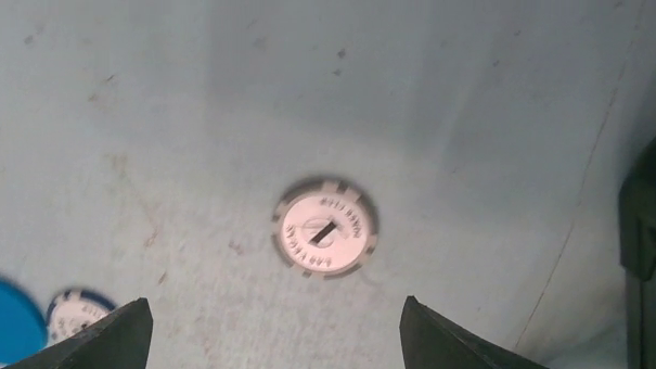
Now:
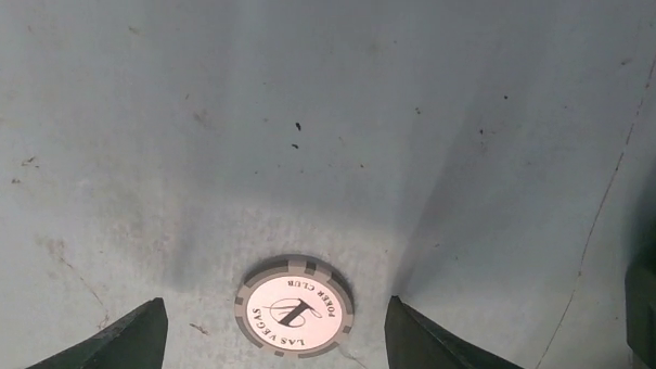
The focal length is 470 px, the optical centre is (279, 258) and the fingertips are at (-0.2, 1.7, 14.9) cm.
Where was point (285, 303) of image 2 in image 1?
[316, 222]
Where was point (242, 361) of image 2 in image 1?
[272, 284]
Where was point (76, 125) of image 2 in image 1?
[154, 47]
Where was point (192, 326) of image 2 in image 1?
[230, 246]
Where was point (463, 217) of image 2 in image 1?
[477, 144]
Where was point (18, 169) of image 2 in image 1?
[97, 87]
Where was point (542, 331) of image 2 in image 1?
[545, 260]
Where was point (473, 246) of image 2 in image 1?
[485, 173]
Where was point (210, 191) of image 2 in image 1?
[260, 114]
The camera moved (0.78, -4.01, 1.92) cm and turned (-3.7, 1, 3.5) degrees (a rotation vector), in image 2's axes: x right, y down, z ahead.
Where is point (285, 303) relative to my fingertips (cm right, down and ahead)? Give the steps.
Match in image 1: (316, 222)
Lens distortion: small
Without the rotation = (316, 222) rotated by (3.7, -1, -3.5) degrees = (305, 189)
Disparity in y = 189 - 303 = -114 px
Pixels from centre = 189 - 258 = -69 px
Depth = (focal length * move down - pixels from centre * move ahead) / disparity = (470 * (-4.01) - (-69) * 1.92) / (-114) = (-1884.7 - (-132.48)) / (-114) = -1752.22 / (-114) = 15.4 cm
Right of the camera = (x - centre x) * depth / focal length = (285 - 279) * 15.4 / 470 = 0.2 cm
Down from the camera = (y - centre y) * depth / focal length = (303 - 258) * 15.4 / 470 = 1.5 cm
Offset = (right, down, depth) - fingertips = (0.2, 1.5, 15.4) - (-0.2, 1.7, 14.9) = (0.4, -0.2, 0.5) cm
Between the fingers? yes
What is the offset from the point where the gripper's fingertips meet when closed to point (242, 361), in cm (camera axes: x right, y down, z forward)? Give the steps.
Match in image 1: (272, 284)
Lens distortion: small
Without the rotation = (272, 284) rotated by (3.7, -1, -3.5) degrees = (264, 254)
Disparity in y = 254 - 361 = -107 px
Pixels from centre = 254 - 258 = -4 px
Depth = (focal length * move down - pixels from centre * move ahead) / disparity = (470 * (-4.01) - (-4) * 1.92) / (-107) = (-1884.7 - (-7.68)) / (-107) = -1877.02 / (-107) = 17.5 cm
Right of the camera = (x - centre x) * depth / focal length = (242 - 279) * 17.5 / 470 = -1.4 cm
Down from the camera = (y - centre y) * depth / focal length = (361 - 258) * 17.5 / 470 = 3.8 cm
Offset = (right, down, depth) - fingertips = (-1.4, 3.8, 17.5) - (-0.2, 1.7, 14.9) = (-1.2, 2.1, 2.6) cm
Between the fingers? no
